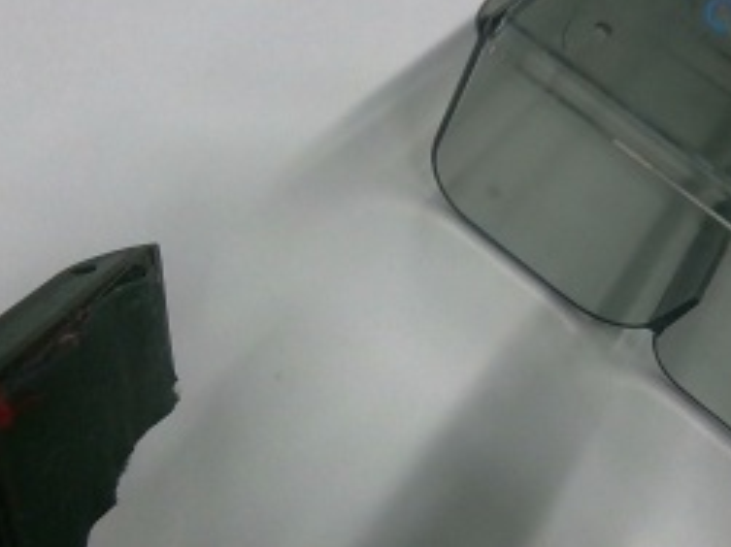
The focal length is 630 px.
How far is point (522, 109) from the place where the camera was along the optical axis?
0.162 m

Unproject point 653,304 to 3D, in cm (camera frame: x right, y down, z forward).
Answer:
(6.6, 0.7, 14.1)

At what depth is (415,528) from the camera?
0.111 m

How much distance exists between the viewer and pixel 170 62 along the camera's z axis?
14.7 cm

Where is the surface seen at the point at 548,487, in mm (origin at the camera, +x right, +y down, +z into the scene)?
(35, 41, 119)

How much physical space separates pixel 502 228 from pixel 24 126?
4.07 inches

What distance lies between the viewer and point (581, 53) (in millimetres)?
177

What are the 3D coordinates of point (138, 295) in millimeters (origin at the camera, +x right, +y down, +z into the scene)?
(-28, 3, 81)

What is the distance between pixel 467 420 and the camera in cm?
12.2

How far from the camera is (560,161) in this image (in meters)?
0.156

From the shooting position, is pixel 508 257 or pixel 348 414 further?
pixel 508 257

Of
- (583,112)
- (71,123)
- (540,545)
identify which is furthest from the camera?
(583,112)

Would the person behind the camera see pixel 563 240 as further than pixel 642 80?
No

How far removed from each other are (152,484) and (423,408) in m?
0.049

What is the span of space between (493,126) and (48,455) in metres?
0.124

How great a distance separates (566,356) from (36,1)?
0.474ft

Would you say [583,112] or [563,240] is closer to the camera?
[563,240]

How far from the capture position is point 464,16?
177mm

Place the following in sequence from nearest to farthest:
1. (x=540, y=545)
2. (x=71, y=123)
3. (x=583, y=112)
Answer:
1. (x=540, y=545)
2. (x=71, y=123)
3. (x=583, y=112)

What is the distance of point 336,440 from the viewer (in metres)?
0.115

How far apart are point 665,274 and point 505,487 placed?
6.6cm

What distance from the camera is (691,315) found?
14.2cm
